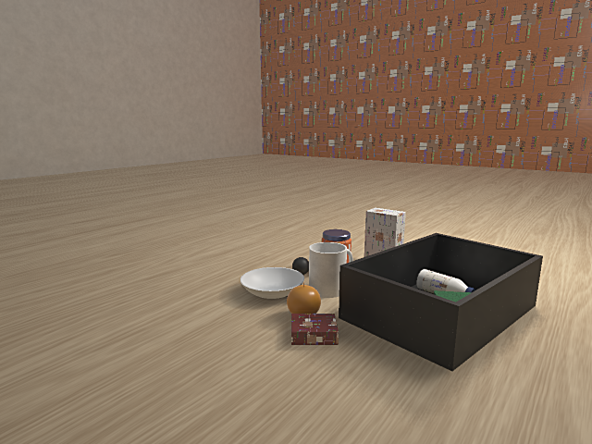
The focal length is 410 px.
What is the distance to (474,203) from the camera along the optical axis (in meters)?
2.080

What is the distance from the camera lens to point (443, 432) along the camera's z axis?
562 millimetres

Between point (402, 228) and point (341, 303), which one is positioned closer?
point (341, 303)

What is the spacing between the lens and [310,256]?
996 millimetres

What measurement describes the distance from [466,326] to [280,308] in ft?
1.306

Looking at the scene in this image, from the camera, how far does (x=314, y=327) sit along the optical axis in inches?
31.02

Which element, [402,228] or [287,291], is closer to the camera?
[287,291]

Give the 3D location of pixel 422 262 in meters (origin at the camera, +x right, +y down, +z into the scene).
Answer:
(0.324, 0.103, 1.059)

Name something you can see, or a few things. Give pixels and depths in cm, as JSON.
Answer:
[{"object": "box", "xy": [314, 329], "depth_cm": 78.1}, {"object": "bowl", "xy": [271, 281], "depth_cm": 106.4}, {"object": "bottle", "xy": [440, 283], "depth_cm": 96.5}]

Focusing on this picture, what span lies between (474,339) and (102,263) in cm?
102.6

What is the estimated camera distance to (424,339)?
730 millimetres

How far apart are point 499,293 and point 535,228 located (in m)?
1.014

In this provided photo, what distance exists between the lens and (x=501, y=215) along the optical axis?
5.972 feet

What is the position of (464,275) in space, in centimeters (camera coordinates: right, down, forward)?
(42.9, 13.5, 104.9)

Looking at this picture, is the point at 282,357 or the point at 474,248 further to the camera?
the point at 474,248

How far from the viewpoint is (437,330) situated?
2.321ft

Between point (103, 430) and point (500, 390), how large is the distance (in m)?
0.593

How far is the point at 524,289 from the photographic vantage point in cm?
87.2
